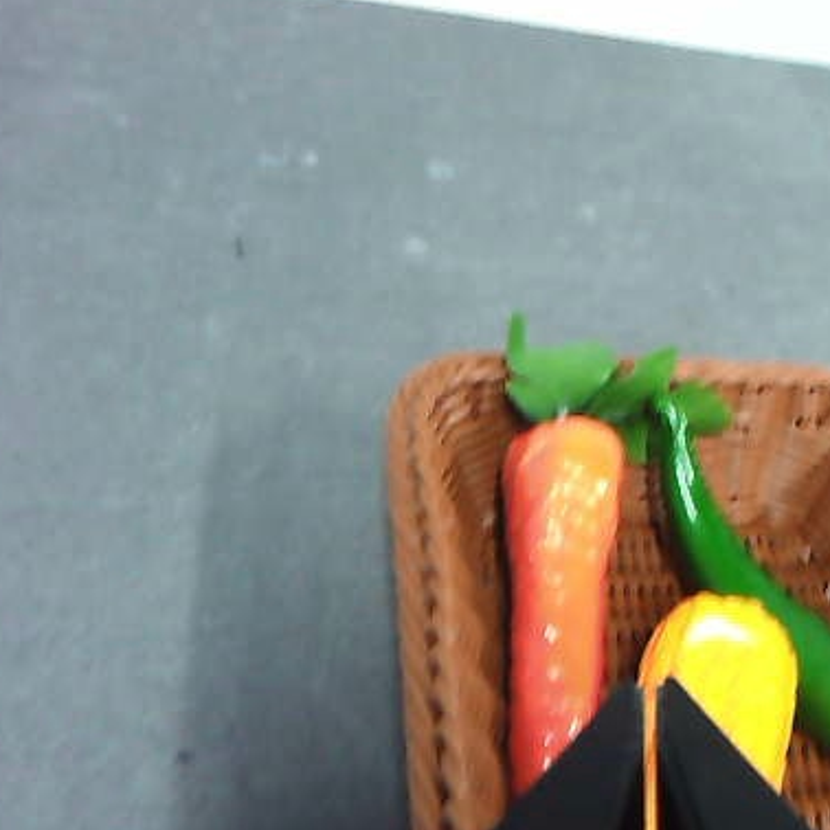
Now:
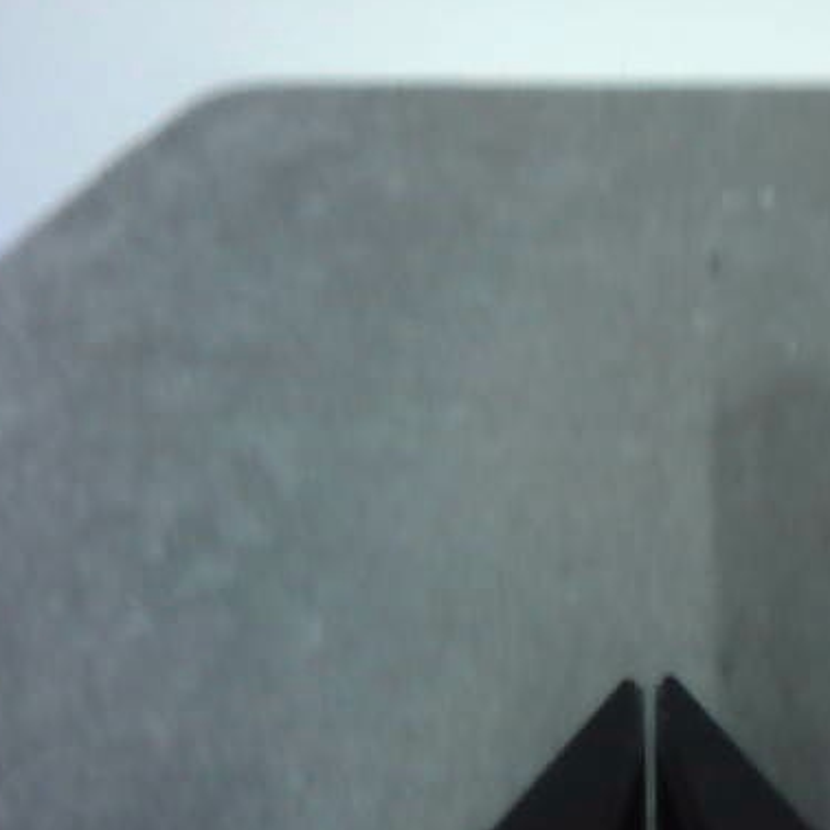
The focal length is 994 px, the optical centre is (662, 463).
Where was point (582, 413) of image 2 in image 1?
[60, 451]
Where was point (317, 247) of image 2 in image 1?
out of view
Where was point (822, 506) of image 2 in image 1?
[311, 560]
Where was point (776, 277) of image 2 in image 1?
[303, 271]
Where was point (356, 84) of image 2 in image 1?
out of view
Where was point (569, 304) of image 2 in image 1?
[58, 299]
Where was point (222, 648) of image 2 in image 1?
out of view
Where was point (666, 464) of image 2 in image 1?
[151, 516]
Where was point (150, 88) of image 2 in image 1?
out of view
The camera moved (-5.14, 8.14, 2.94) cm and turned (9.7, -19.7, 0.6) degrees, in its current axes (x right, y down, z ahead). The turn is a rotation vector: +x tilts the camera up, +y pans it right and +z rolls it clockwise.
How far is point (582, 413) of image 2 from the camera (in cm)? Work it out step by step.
Same point in image 1: (60, 451)
Lens distortion: small
With the camera's turn undone = (60, 451) rotated by (-9.7, 19.7, -0.6) degrees = (457, 617)
Shift in y = 617 - 413 = 204 px
Pixels from centre = 617 - 463 = 154 px
Depth = (focal length * move down - pixels from centre * move ahead) / shift = (994 * 8.14 - 154 * 2.94) / 204 = (8091.16 - 452.76) / 204 = 7638.4 / 204 = 37.4 cm
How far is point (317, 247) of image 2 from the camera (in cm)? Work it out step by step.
Same point in image 1: out of view, so can't triangulate
Depth by eye: about 48.9 cm
